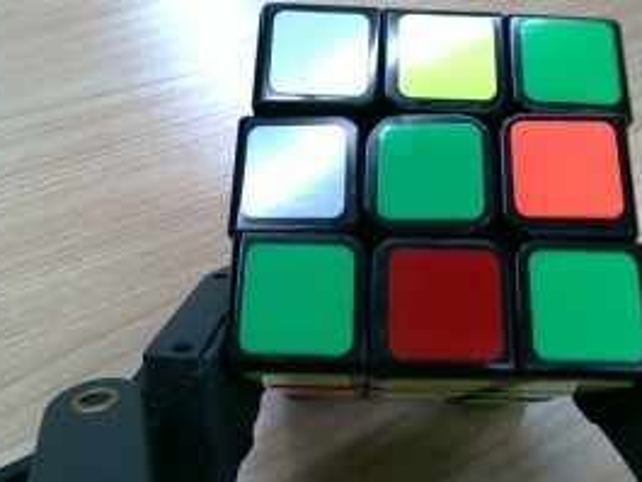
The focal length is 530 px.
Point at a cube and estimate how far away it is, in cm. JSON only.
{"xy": [430, 182], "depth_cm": 6.4}
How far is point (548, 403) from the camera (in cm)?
11.8
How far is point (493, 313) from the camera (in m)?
0.060
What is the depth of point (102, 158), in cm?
15.8
